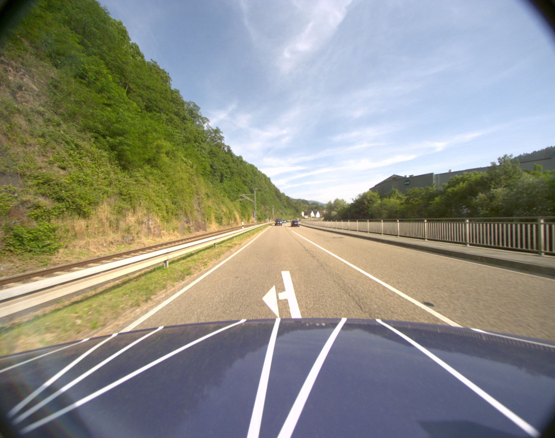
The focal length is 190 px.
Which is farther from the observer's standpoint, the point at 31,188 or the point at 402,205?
the point at 402,205

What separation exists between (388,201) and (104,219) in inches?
2382

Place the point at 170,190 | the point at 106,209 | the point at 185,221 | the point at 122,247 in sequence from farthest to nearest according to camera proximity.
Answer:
the point at 185,221, the point at 170,190, the point at 122,247, the point at 106,209

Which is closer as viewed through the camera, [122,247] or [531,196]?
[122,247]

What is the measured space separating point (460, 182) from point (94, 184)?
161 ft

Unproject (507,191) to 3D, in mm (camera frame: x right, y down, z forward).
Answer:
(28353, -3674, 24171)

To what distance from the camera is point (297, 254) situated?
931 cm

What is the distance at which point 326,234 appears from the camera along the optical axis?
2007cm

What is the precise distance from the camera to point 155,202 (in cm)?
1882

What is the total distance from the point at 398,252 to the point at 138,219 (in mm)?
18184

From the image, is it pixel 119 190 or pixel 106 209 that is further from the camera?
pixel 119 190

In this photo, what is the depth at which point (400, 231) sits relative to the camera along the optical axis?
12.6 metres

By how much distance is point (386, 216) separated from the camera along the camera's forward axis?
51.4 metres

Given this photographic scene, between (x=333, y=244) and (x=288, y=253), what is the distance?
13.0 feet

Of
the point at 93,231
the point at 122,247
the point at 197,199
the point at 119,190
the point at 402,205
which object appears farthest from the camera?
the point at 402,205

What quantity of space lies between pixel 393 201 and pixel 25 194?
64559 mm

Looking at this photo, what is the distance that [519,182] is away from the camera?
2367cm

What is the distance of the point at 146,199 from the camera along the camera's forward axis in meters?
17.6

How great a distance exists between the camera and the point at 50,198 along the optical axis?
390 inches

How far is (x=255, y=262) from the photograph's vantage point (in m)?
7.75

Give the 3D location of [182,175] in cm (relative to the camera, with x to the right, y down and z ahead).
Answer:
(-1411, -662, 2856)

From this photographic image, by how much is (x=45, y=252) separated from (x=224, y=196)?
43.9 meters

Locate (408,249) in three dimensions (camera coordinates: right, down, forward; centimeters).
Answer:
(649, 140, 977)
